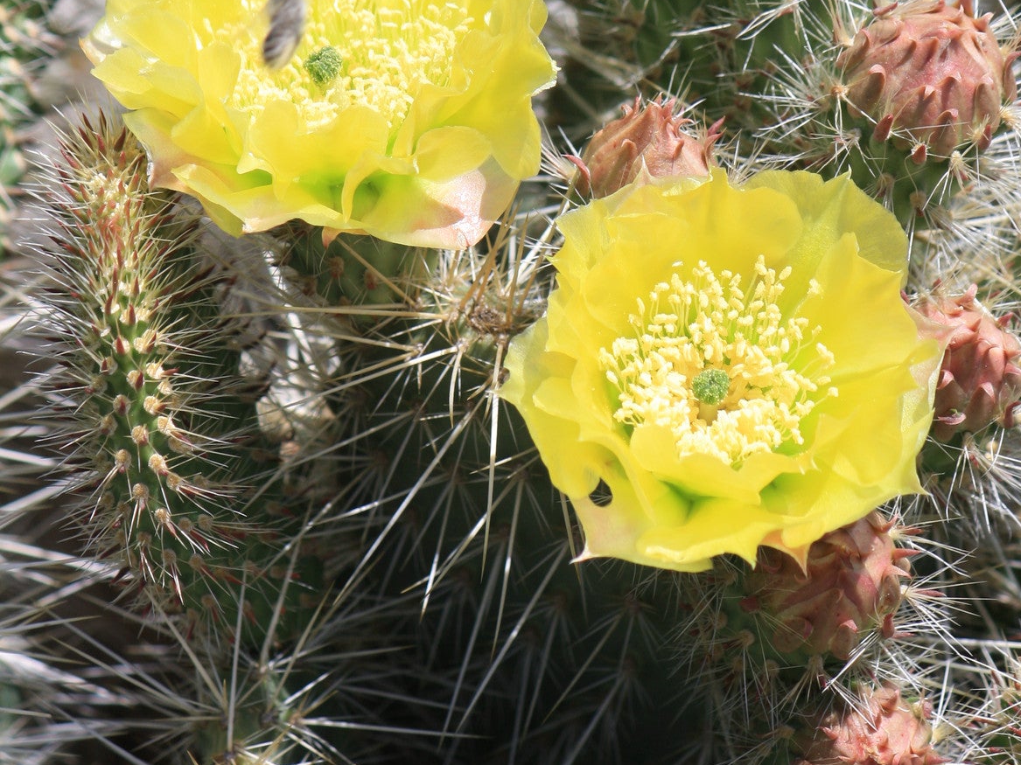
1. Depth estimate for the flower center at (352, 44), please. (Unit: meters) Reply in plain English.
In camera coordinates, the flower center at (352, 44) has a depth of 0.326 meters.
